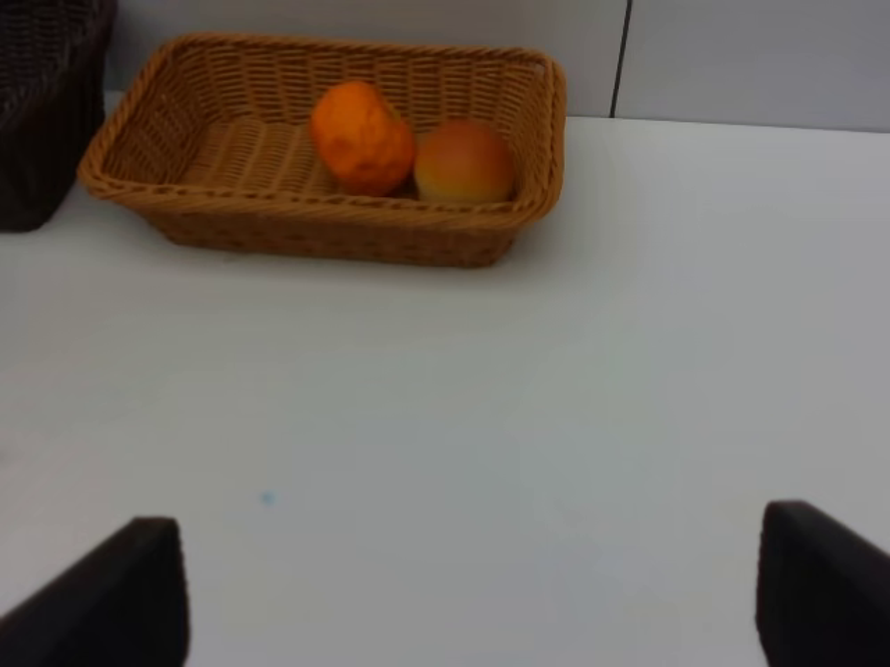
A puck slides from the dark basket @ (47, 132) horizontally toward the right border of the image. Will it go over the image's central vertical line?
yes

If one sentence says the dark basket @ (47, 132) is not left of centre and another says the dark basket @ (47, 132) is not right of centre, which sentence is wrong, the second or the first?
the first

